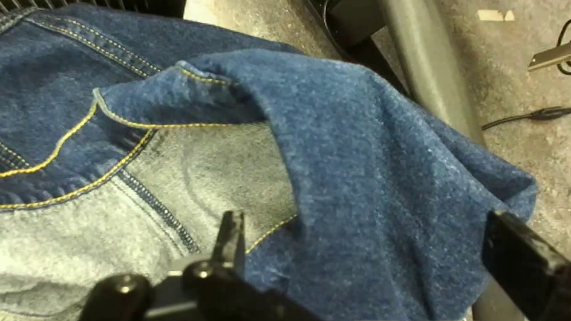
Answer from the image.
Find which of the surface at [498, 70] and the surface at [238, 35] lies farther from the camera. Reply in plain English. The surface at [498, 70] lies farther out.
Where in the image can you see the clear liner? I don't see a clear liner.
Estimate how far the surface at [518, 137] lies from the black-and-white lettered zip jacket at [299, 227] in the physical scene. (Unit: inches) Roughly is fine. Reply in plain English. I can't see the black-and-white lettered zip jacket here.
